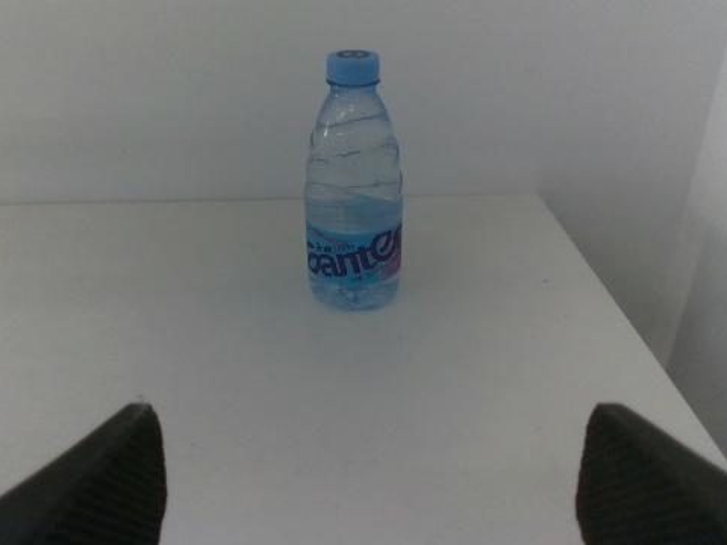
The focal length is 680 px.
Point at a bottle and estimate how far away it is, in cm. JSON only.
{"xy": [355, 180], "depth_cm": 41.6}
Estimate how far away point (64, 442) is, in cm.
35.7
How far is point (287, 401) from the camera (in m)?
0.384
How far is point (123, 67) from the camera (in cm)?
57.4
